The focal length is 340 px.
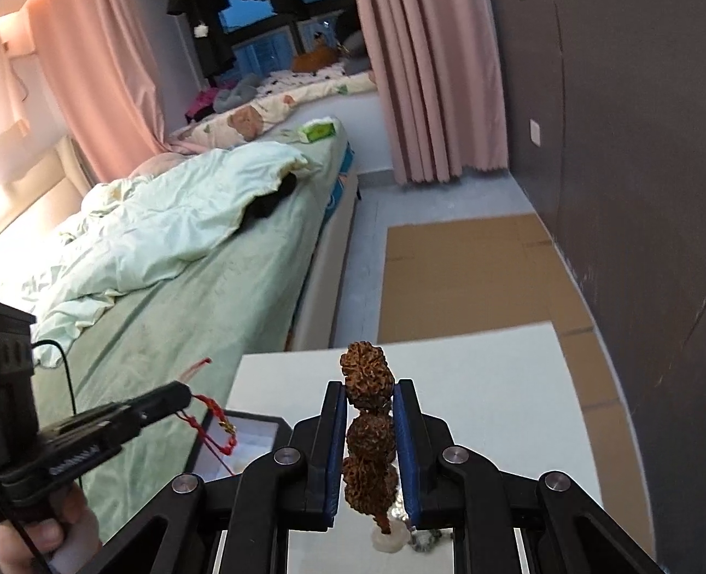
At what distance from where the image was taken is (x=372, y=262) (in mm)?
1348

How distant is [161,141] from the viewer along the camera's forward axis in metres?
1.603

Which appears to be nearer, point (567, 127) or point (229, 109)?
point (567, 127)

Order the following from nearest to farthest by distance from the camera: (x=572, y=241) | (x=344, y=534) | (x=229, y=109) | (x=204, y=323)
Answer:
(x=344, y=534) → (x=204, y=323) → (x=572, y=241) → (x=229, y=109)

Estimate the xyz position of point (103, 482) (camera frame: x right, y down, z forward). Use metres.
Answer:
(-0.402, 0.298, 0.355)

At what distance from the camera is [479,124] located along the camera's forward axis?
1.432 metres

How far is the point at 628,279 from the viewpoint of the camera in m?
0.628

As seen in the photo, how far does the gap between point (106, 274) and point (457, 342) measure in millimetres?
891

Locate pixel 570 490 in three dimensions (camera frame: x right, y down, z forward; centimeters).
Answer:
(5.1, 4.7, 5.6)

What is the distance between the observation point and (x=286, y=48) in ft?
6.977

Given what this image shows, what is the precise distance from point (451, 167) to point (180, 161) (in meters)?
1.434

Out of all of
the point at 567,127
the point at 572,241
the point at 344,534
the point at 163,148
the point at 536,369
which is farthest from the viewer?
the point at 163,148

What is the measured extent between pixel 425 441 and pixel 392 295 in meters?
1.100

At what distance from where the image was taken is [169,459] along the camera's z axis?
14.76 inches

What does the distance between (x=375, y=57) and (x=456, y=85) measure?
15.63 inches

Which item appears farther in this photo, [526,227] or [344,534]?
[526,227]

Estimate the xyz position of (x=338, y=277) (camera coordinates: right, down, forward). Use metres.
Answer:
(-0.049, -0.031, 1.119)

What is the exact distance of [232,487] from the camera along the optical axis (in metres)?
0.070

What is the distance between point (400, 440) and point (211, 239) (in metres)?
0.799

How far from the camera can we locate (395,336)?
1.033m

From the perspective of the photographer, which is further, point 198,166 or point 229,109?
point 229,109

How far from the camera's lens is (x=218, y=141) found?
1.728m

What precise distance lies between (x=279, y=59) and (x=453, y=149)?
5.542 feet
